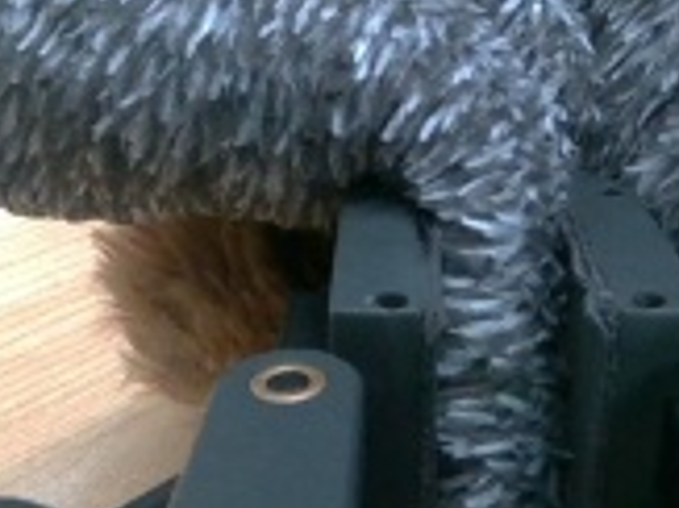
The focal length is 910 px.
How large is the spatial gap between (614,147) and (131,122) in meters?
0.06

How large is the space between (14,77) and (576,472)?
0.233 feet

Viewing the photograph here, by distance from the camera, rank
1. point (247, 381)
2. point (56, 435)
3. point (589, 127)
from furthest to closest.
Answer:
point (56, 435), point (589, 127), point (247, 381)

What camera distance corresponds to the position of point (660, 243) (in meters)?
0.09

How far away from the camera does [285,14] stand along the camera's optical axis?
98mm

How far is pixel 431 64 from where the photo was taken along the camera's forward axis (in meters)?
0.10

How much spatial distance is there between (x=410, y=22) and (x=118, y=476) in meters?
0.12

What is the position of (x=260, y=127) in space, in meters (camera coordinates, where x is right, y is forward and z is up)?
(-0.008, 0.099, 0.014)

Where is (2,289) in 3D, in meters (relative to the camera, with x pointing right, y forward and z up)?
(-0.074, 0.208, -0.008)

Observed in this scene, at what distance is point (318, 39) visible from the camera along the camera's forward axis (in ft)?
0.32

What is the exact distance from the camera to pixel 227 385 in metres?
0.08

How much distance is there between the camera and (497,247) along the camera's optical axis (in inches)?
3.76

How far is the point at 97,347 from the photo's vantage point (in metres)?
0.20

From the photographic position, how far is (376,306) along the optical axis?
0.272 ft

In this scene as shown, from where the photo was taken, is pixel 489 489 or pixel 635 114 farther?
pixel 635 114

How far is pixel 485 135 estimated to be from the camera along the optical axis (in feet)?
0.32

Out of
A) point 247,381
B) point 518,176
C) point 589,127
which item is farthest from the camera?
point 589,127

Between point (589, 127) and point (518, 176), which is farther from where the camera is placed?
point (589, 127)

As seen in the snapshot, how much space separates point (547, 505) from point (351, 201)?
0.127 feet

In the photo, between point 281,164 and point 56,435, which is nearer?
point 281,164

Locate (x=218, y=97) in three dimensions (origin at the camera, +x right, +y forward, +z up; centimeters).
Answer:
(-1.3, 9.7, 1.6)

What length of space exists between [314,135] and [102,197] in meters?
0.03

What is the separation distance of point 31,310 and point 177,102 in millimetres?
122
